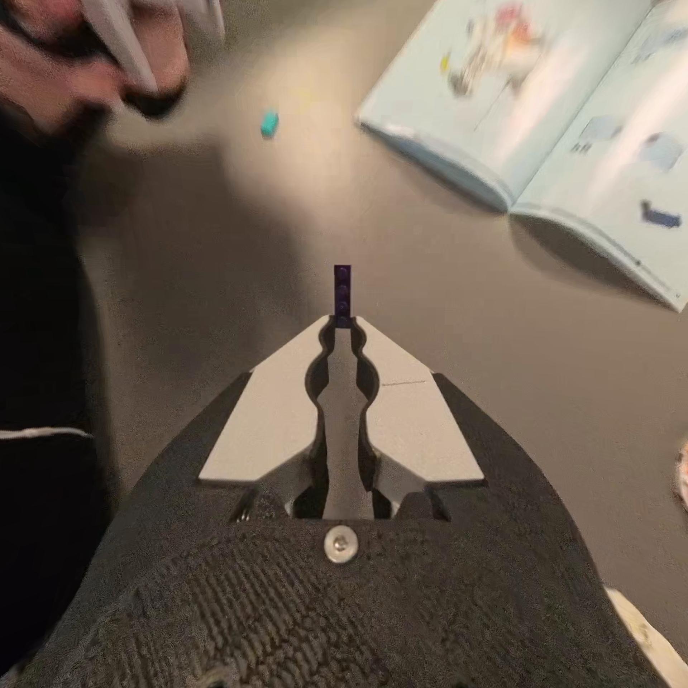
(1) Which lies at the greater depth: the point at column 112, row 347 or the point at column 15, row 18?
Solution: point at column 112, row 347
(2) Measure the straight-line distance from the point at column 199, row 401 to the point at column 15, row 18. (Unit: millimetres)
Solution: 191
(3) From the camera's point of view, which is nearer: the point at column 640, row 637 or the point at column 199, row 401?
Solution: point at column 640, row 637
